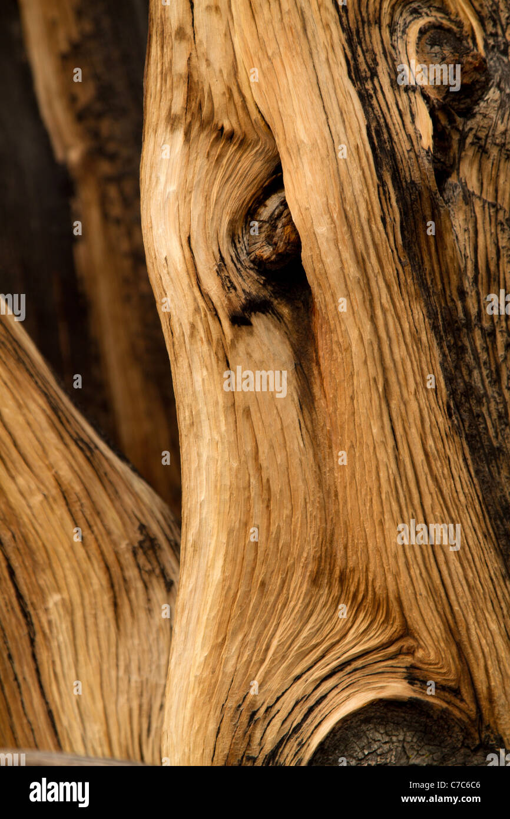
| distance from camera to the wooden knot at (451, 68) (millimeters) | 431 |
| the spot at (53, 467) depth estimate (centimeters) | 48.1 |
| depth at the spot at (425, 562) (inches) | 16.5 |
